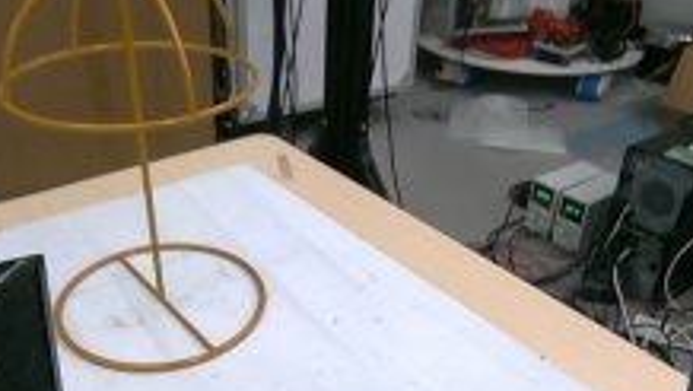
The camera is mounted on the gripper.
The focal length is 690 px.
The camera sees the point at <386, 173> at a depth of 89.2 inches.
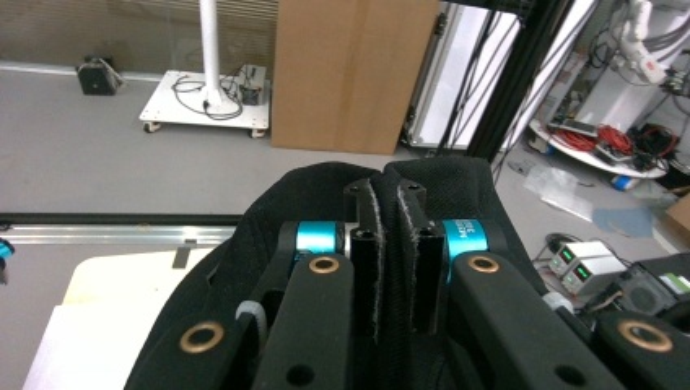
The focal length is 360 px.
The camera sees the point at <689, 207> at a depth of 76.9 inches.
